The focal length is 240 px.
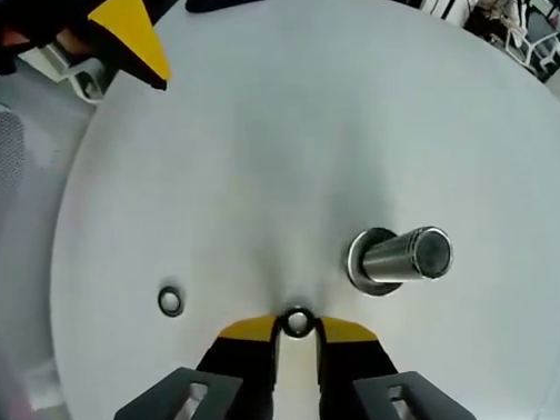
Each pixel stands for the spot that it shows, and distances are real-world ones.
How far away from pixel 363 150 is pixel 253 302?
11.6 cm

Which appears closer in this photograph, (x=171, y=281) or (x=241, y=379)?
(x=241, y=379)

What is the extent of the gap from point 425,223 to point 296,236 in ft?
0.275

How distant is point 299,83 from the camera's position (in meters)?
0.164

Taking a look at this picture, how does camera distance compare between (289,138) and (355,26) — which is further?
(355,26)

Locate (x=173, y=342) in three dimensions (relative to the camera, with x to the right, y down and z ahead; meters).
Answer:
(-0.065, 0.079, 0.116)

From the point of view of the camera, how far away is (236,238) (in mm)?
132

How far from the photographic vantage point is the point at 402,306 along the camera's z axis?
0.385 feet

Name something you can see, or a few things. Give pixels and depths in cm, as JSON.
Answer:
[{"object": "washer", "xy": [298, 322], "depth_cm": 11.6}, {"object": "large upright bolt", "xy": [402, 256], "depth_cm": 6.9}]

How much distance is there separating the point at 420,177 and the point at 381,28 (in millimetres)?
197

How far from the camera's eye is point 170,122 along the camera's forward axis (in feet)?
0.522

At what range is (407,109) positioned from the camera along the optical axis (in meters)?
0.156

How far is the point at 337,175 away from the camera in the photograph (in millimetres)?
141

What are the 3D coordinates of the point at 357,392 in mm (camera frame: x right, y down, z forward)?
(21, 52, 49)

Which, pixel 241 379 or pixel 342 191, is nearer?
pixel 241 379

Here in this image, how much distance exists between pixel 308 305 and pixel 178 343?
8.2 cm

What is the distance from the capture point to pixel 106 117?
170 mm

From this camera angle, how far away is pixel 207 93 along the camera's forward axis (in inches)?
6.50
